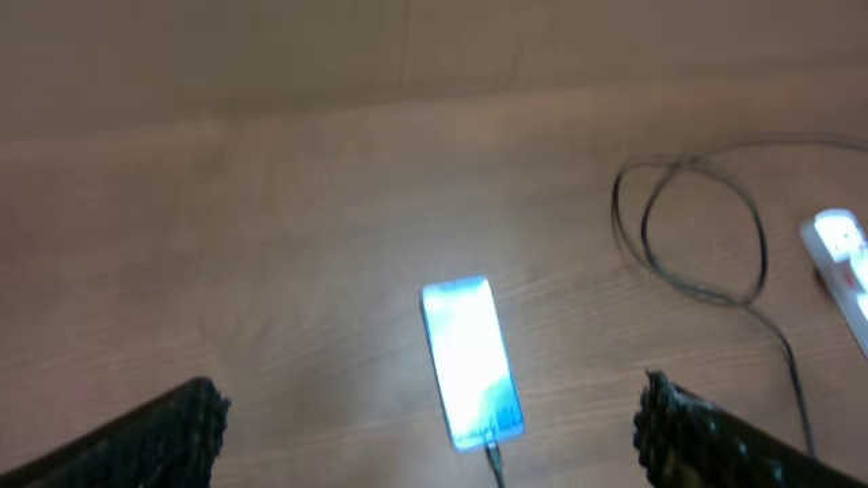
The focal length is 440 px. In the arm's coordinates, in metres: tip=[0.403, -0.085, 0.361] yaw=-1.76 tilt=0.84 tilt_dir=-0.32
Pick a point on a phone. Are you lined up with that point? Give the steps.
Phone: at (465, 339)
Spot straight below the gripper: (381, 415)
Error right in the picture ≈ 0.084 m
Error up in the picture ≈ 0.075 m
Picture right, in the arm's axes = (cos(yaw), sin(yaw)) = (cos(-1.76), sin(-1.76)) = (-0.188, -0.982)
Picture up, in the arm's axes = (-sin(yaw), cos(yaw)) = (0.982, -0.188)
Move = error right × picture right + error up × picture up = 0.084 × (-0.188, -0.982) + 0.075 × (0.982, -0.188) = (0.058, -0.097) m
Goal = tip + move = (0.403, -0.085) + (0.058, -0.097) = (0.461, -0.182) m
Distance to move = √(0.058² + (-0.097)²) = 0.113 m
Lined up (within 0.02 m)? 0.113 ≥ 0.02, so no
